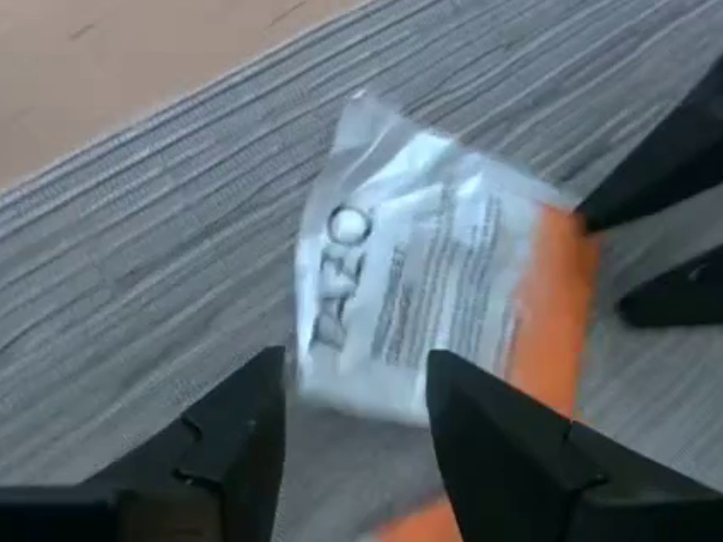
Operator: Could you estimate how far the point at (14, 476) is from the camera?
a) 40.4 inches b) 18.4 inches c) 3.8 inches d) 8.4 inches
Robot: c
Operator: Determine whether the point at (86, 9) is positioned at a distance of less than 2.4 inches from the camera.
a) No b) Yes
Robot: a
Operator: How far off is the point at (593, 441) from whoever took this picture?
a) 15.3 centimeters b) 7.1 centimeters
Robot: b
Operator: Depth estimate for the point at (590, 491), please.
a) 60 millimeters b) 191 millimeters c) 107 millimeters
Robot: a
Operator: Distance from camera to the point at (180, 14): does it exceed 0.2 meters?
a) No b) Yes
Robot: a
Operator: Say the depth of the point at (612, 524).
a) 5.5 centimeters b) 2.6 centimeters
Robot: a
